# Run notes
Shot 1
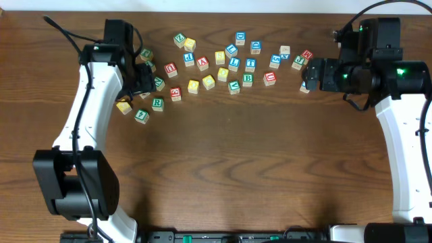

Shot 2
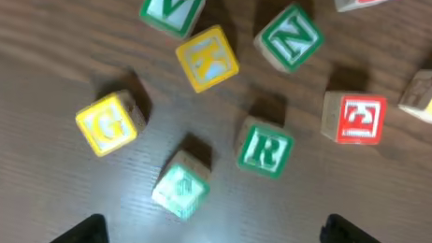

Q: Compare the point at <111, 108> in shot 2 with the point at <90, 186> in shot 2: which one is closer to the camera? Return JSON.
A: {"estimate": "point at <111, 108> in shot 2"}
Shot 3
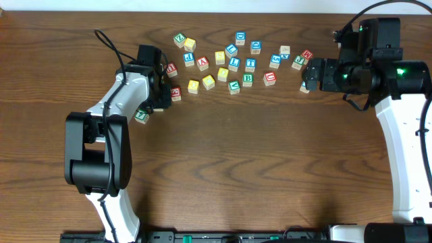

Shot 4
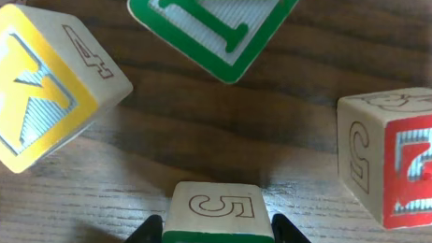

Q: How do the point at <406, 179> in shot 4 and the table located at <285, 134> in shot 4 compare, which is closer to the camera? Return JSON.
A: {"estimate": "point at <406, 179> in shot 4"}
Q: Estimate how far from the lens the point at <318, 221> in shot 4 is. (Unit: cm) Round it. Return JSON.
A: {"estimate_cm": 11}
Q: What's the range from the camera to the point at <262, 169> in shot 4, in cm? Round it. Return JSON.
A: {"estimate_cm": 11}
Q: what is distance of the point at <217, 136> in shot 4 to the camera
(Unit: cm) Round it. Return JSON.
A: {"estimate_cm": 10}
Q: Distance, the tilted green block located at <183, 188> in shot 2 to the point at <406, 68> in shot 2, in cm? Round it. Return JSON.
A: {"estimate_cm": 18}
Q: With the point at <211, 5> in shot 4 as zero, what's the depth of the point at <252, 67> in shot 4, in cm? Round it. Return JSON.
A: {"estimate_cm": 3}
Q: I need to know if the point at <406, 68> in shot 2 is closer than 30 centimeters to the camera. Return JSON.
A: {"estimate": true}
